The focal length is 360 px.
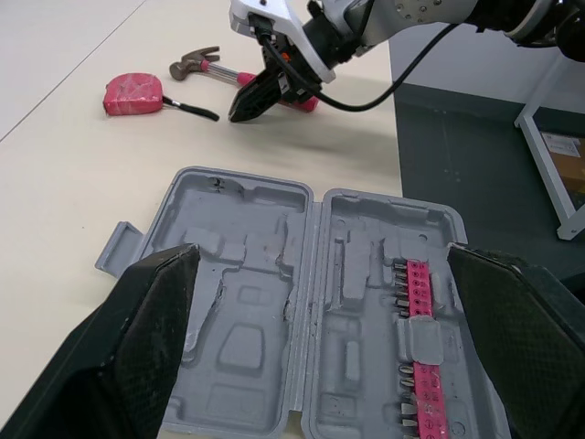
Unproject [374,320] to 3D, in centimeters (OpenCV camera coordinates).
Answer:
(5.5, 6.8, 24.9)

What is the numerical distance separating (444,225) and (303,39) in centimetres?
19.4

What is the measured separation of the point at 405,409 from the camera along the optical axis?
21.3 centimetres

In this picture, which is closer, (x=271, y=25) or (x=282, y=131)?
(x=271, y=25)

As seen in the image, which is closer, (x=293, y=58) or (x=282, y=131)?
(x=293, y=58)

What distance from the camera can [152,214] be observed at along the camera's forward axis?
30.2cm

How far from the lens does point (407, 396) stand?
21.7 centimetres

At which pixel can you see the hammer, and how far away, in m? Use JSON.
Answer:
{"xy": [196, 62], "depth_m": 0.438}

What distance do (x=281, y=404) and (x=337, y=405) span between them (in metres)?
0.034

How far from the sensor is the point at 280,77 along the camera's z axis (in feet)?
1.104

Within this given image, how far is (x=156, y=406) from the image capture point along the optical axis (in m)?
0.069

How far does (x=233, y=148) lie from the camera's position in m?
0.361

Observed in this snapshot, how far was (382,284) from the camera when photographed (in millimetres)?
265

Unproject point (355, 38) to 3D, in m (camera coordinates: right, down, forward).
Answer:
(0.052, -0.158, 0.311)

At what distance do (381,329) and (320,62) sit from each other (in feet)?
0.735

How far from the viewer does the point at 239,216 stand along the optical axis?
0.299 meters

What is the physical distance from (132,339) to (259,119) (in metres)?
0.358

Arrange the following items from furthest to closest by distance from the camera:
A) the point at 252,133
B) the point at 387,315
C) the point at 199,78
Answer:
the point at 199,78 → the point at 252,133 → the point at 387,315
